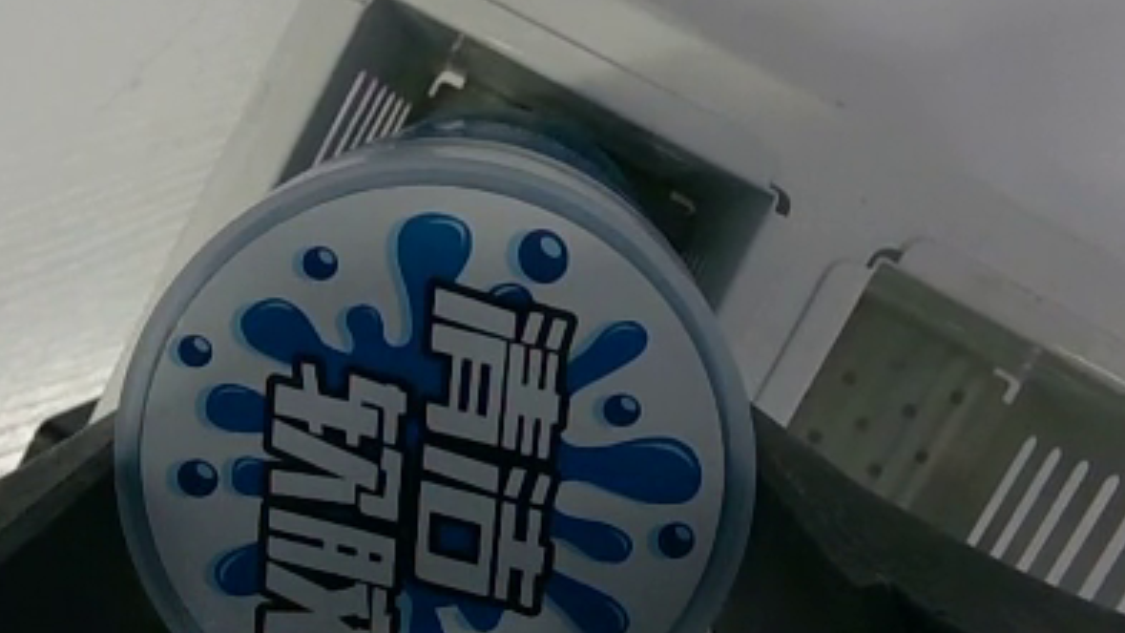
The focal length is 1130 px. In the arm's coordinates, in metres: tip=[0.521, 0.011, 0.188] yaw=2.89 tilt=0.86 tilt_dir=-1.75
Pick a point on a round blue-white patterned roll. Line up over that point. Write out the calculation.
Round blue-white patterned roll: at (436, 453)
Where the gripper would land: (445, 411)
Error right in the image ≈ 0.004 m
Error up in the image ≈ 0.000 m
Image right, in the arm's axes = (cos(yaw), sin(yaw)) = (cos(2.89), sin(2.89)) = (-0.969, 0.249)
Image up, in the arm's axes = (-sin(yaw), cos(yaw)) = (-0.249, -0.969)
Move = error right * image right + error up * image up = 0.004 * (-0.969, 0.249) + 0.000 * (-0.249, -0.969) = (-0.004, 0.001) m
New position = tip + move = (0.521, 0.011) + (-0.004, 0.001) = (0.517, 0.012) m
Length of the move = sqrt((-0.004)^2 + 0.001^2) = 0.004 m
Already lined up (within 0.02 m)? 0.004 < 0.02, so yes
